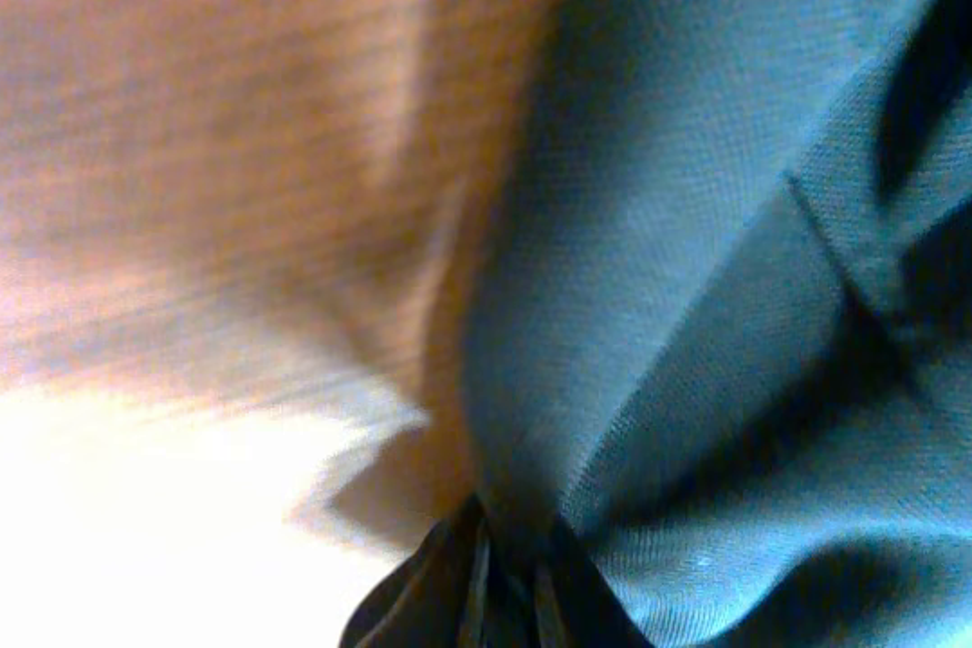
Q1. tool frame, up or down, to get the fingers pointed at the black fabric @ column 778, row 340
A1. Move up.

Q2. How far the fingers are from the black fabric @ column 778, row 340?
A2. About 6 centimetres straight-line.

